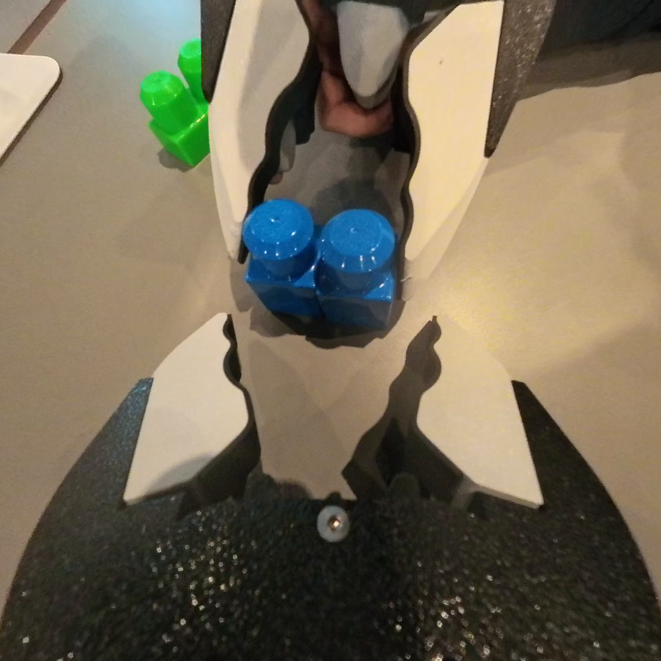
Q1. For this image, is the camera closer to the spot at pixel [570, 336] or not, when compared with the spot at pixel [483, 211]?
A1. yes

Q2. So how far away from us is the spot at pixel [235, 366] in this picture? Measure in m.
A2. Looks like 0.102 m.

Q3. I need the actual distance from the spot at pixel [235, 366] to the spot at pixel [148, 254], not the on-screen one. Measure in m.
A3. It comes to 0.126 m.

